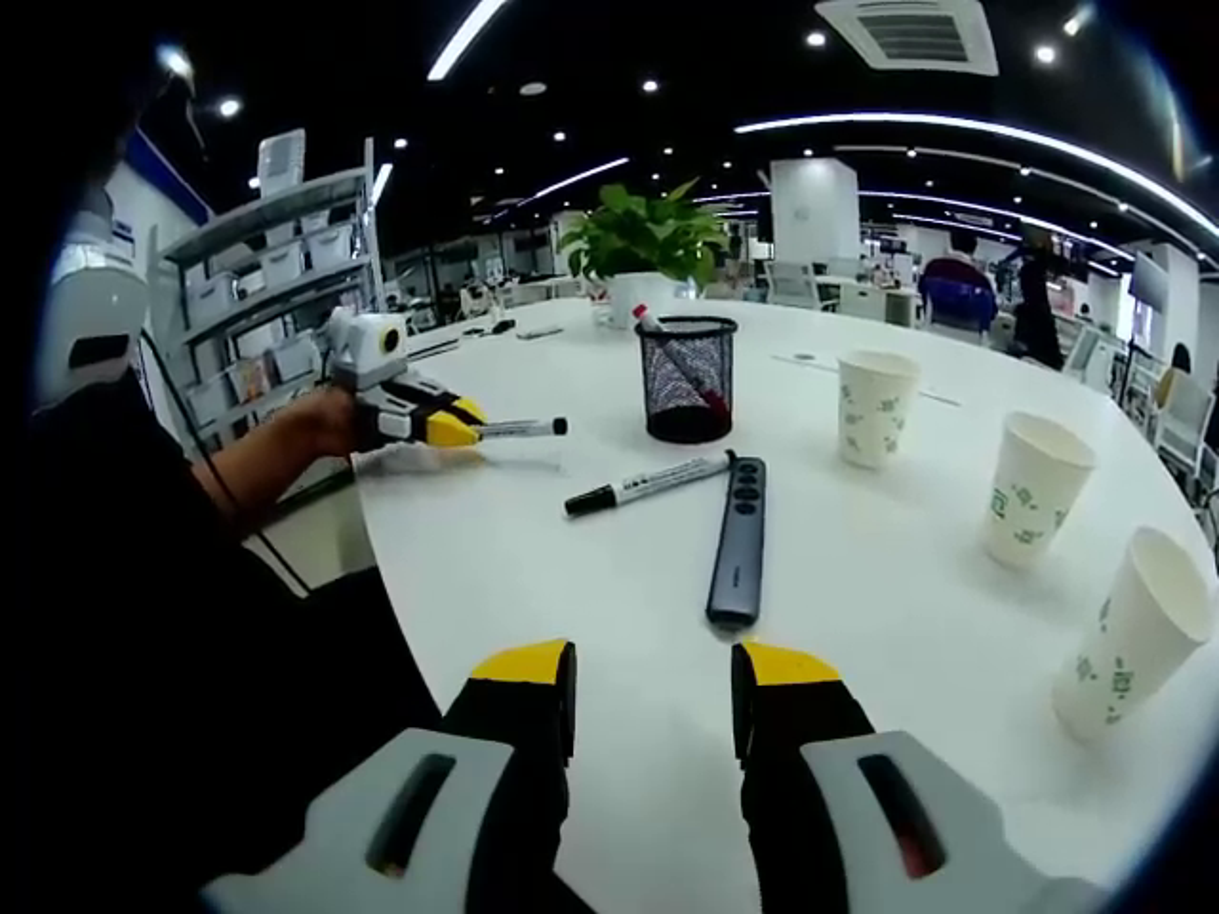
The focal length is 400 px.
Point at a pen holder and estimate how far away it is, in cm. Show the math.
Location: (688, 357)
Endpoints: (644, 379), (730, 379)
Size in pixels = 730 - 644 = 86 px
Actual size ≈ 7.3 cm
Distance = focal length * actual size / size in pixels = 400 * 7.3 / 86 = 34.0 cm
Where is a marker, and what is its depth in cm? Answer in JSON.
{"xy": [612, 496], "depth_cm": 26.8}
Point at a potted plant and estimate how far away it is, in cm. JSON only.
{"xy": [644, 246], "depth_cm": 71.3}
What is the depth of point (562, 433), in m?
0.327
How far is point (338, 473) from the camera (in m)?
2.034
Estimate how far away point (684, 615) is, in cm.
18.7
